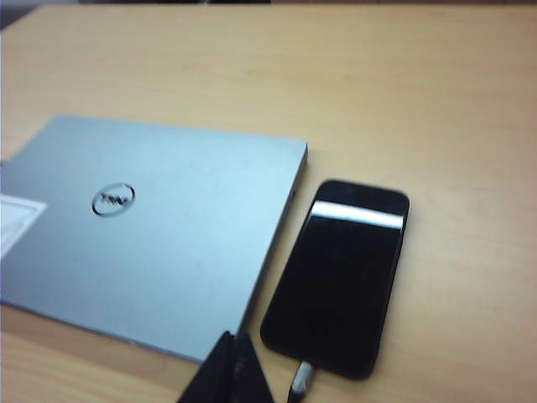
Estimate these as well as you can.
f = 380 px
| the phone span across | 78 mm. |
| the silver laptop at (144,251) / the phone at (323,321) distance | 154 mm. |
